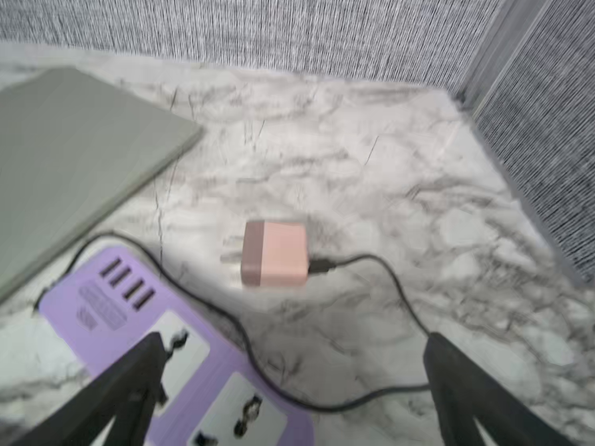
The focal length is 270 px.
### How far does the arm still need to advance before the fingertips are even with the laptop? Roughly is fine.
Something like 169 millimeters.

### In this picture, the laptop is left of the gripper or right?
Left.

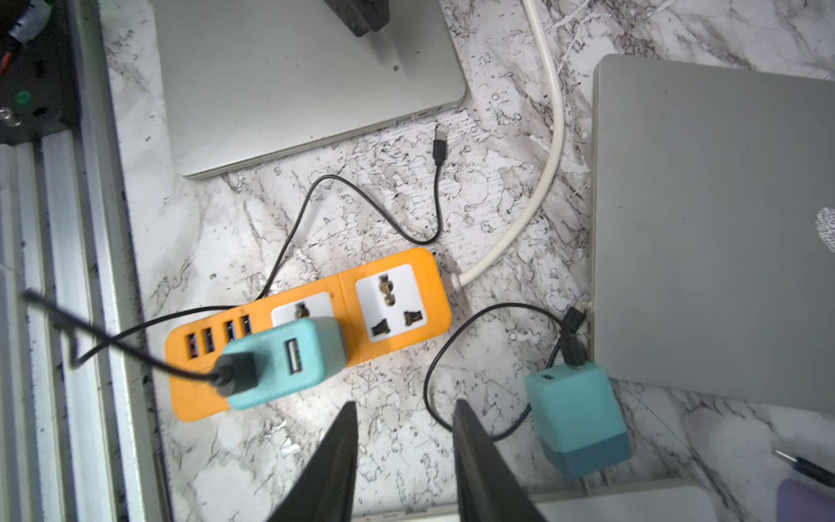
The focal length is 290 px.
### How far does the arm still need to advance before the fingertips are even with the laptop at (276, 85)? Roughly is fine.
Something like 177 millimeters.

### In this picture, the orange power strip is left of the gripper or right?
Left.

